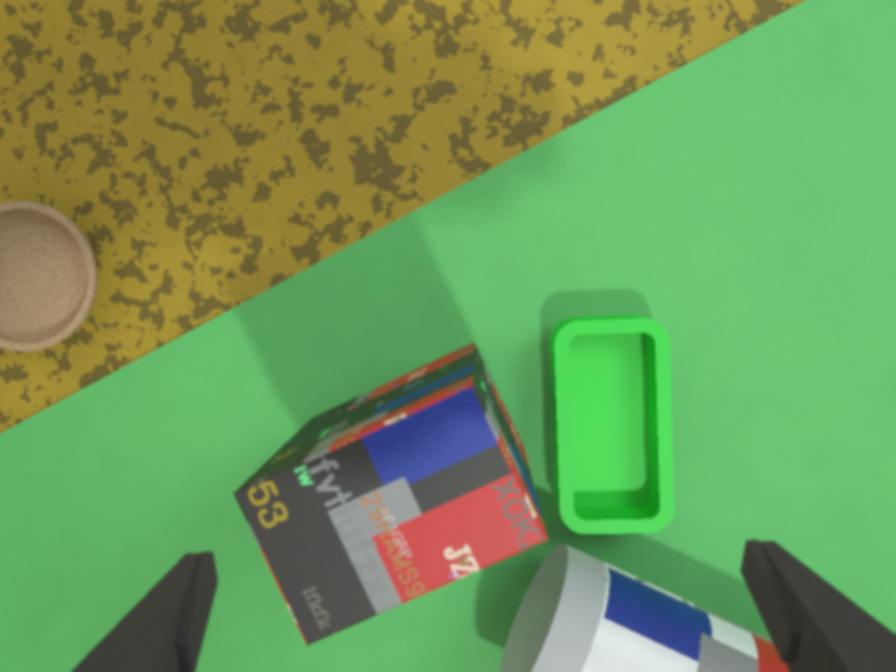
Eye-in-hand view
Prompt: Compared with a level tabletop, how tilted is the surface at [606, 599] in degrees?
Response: 54°

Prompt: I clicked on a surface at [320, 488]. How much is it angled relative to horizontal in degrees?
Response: 0°

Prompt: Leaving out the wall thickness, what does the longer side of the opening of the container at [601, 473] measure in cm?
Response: 7 cm

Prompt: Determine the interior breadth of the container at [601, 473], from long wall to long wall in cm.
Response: 3 cm

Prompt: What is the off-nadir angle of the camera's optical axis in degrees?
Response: 5°

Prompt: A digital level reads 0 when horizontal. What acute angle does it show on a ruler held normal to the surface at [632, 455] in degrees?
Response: 90°

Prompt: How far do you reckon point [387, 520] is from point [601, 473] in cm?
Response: 14 cm

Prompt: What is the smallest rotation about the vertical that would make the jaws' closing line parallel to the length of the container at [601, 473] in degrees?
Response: 89°

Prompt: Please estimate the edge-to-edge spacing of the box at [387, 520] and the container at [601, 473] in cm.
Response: 1 cm

